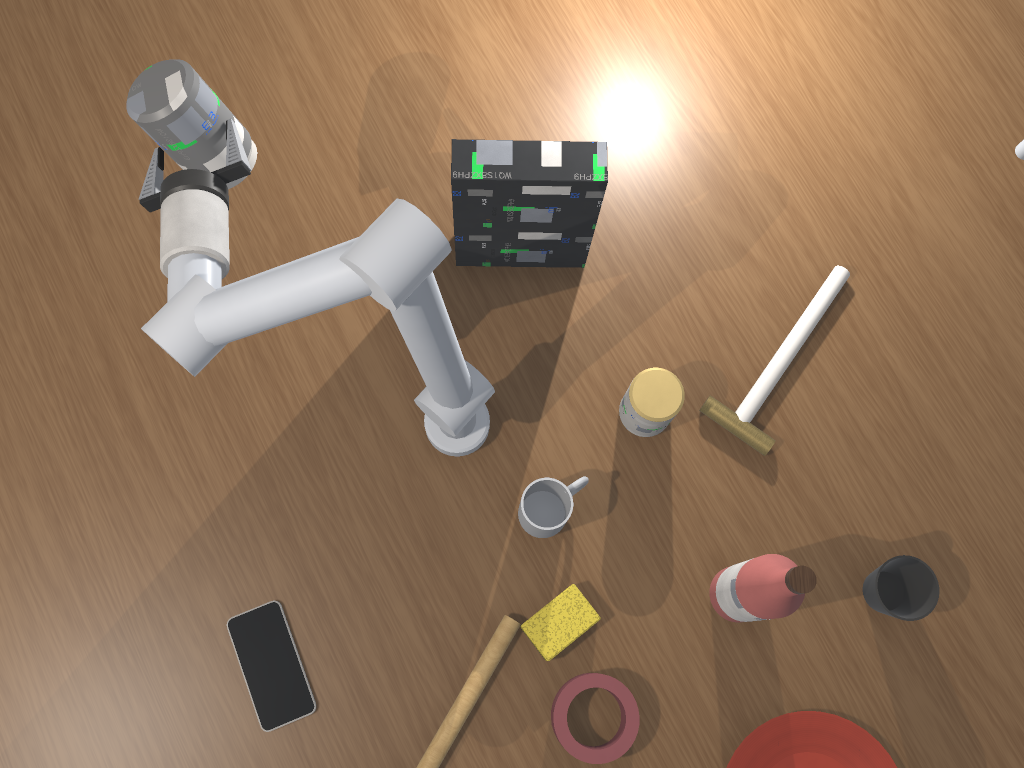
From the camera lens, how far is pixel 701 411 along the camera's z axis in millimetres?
1478

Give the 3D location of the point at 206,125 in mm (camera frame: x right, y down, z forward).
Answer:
(-330, -279, 1131)

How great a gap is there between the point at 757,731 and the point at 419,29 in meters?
1.14

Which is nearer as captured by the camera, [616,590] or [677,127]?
[616,590]

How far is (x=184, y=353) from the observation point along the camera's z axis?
100.7 centimetres

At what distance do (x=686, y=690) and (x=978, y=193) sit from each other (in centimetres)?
86.7

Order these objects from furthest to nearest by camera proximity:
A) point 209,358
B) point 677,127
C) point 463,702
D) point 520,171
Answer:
point 677,127
point 463,702
point 520,171
point 209,358

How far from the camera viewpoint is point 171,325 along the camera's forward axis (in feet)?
3.30

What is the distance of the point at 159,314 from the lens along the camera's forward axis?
1018mm

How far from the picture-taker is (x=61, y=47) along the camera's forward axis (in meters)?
1.60

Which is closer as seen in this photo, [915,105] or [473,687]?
[473,687]

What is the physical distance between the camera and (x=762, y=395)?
1.48 meters

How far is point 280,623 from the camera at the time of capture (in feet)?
4.58

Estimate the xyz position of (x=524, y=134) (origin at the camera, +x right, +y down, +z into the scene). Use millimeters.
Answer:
(19, -379, 1592)

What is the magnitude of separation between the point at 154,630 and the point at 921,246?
4.020 ft

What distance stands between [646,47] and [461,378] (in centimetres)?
72.4

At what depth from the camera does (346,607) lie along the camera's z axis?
4.628 feet
